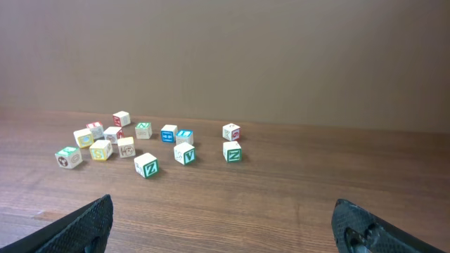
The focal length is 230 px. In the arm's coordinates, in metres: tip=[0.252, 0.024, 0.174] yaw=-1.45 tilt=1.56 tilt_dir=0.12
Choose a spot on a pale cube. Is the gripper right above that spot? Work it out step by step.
Pale cube: at (69, 159)
Where the gripper would land: below the picture
Error right in the picture ≈ -0.291 m
Error up in the picture ≈ 0.290 m
Picture right, in the arm's axes = (cos(yaw), sin(yaw)) = (cos(-1.45), sin(-1.45)) = (0.121, -0.993)
Picture up, in the arm's axes = (-sin(yaw), cos(yaw)) = (0.993, 0.121)
Move = error right × picture right + error up × picture up = -0.291 × (0.121, -0.993) + 0.290 × (0.993, 0.121) = (0.253, 0.324) m
Target = tip + move = (0.252, 0.024) + (0.253, 0.324) = (0.505, 0.348) m
Length of the move = √(0.253² + 0.324²) = 0.411 m
Lined up (within 0.02 m)? 0.411 ≥ 0.02, so no
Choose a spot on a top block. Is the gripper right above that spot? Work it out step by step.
Top block: at (230, 129)
Where the gripper would land: below the picture
Error right in the picture ≈ 0.017 m
Error up in the picture ≈ 0.406 m
Picture right, in the arm's axes = (cos(yaw), sin(yaw)) = (cos(-1.45), sin(-1.45)) = (0.121, -0.993)
Picture up, in the arm's axes = (-sin(yaw), cos(yaw)) = (0.993, 0.121)
Move = error right × picture right + error up × picture up = 0.017 × (0.121, -0.993) + 0.406 × (0.993, 0.121) = (0.405, 0.032) m
Target = tip + move = (0.252, 0.024) + (0.405, 0.032) = (0.657, 0.056) m
Length of the move = √(0.405² + 0.032²) = 0.406 m
Lined up (within 0.02 m)? 0.406 ≥ 0.02, so no
